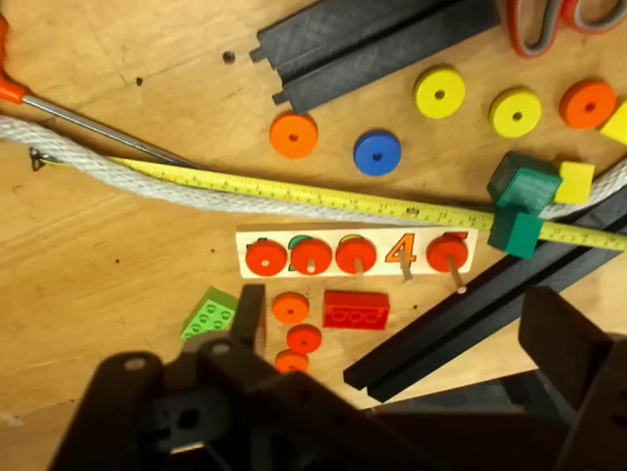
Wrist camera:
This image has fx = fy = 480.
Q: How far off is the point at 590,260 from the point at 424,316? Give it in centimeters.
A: 16.3 cm
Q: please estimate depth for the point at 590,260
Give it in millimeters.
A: 450 mm
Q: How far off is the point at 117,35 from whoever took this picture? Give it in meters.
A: 0.336 m
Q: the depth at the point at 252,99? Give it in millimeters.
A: 365 mm
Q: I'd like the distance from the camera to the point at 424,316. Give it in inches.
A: 19.8 in
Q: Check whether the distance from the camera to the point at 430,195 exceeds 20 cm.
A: yes
